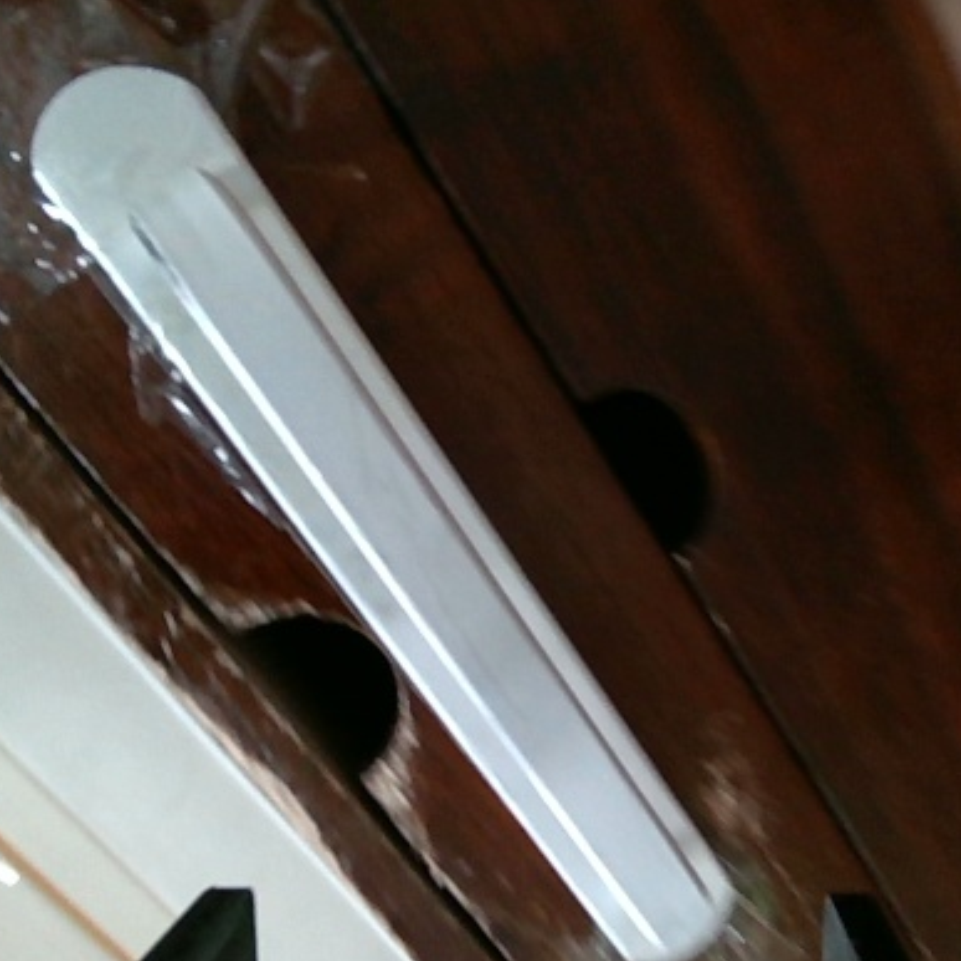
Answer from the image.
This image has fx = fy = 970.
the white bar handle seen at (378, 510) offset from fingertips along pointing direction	2.6 cm
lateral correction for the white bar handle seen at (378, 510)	Left
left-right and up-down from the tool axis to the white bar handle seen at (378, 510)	Left: 3.0 cm, up: 5.6 cm
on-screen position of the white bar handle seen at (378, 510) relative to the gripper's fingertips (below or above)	Above
